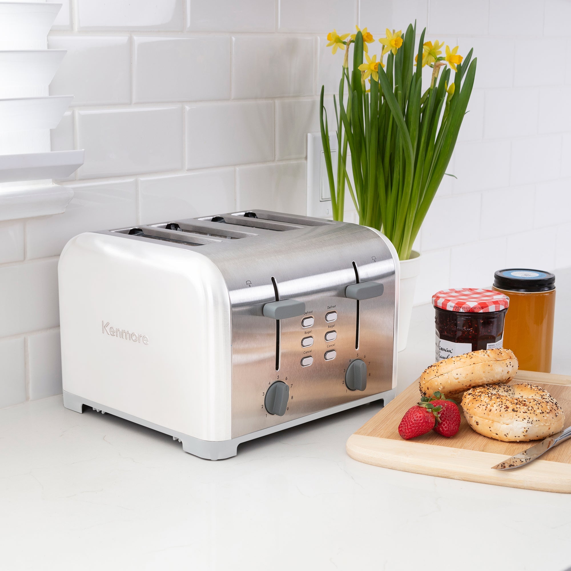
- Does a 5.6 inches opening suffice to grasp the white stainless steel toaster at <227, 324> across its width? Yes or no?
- No
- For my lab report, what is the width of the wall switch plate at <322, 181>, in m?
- 0.06 metres
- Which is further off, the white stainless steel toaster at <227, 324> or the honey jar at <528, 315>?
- The honey jar
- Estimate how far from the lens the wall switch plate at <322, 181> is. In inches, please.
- 64 inches
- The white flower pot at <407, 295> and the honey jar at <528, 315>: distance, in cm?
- 18 centimetres
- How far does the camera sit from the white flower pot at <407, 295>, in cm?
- 152 centimetres
